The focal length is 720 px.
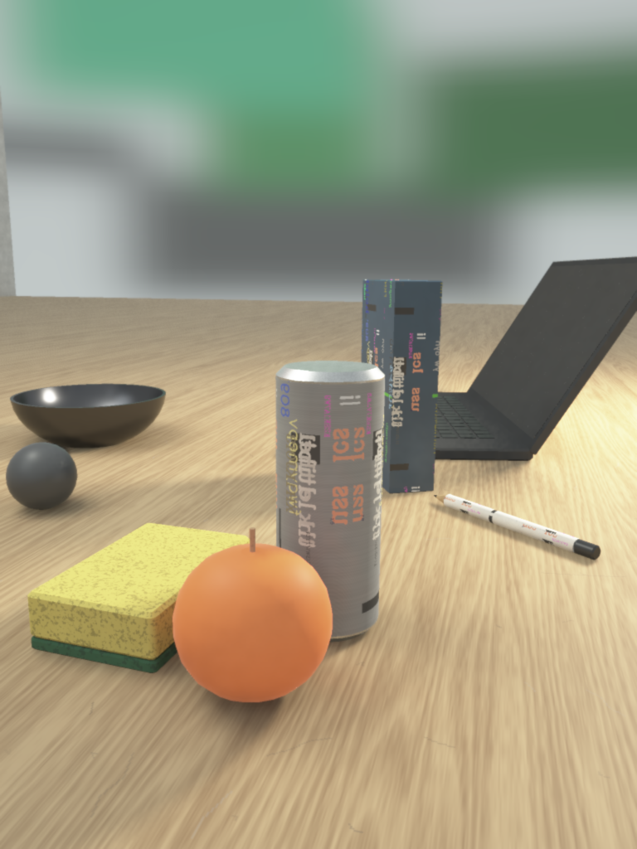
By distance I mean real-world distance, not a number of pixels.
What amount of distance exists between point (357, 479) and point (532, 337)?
24.80 inches

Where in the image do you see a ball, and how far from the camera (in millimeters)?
(41, 476), 526 millimeters

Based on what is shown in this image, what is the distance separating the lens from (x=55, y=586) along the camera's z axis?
34.7 centimetres

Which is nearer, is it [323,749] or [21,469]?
[323,749]

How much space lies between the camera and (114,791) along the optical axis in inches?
9.92

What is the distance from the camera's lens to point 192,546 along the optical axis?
0.399 metres

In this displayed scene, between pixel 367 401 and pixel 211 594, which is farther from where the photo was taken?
pixel 367 401

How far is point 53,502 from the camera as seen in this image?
53.9cm

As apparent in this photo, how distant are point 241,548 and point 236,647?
0.045m

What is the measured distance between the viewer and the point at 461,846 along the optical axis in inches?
9.00

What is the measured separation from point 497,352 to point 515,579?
0.628m

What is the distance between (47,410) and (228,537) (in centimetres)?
35.9

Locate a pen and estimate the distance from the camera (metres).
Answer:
(522, 526), 0.502 metres

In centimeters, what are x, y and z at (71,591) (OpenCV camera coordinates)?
(-11.7, 7.9, 34.2)

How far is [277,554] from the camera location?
305 millimetres

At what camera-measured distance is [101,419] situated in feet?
2.311

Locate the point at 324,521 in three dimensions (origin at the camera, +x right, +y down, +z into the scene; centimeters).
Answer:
(0.3, 4.5, 33.9)

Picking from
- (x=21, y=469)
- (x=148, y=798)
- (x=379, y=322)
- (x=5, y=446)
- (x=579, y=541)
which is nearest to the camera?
(x=148, y=798)

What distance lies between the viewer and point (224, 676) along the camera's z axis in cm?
28.2
